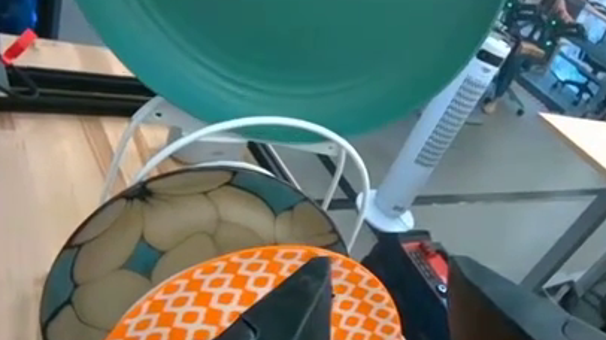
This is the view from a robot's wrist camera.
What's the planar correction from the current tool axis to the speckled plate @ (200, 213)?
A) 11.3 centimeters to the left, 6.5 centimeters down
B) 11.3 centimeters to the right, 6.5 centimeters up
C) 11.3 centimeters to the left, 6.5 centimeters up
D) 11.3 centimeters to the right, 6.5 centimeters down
A)
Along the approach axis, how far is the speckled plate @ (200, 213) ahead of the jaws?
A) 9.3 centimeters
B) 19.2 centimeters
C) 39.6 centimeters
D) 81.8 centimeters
B)
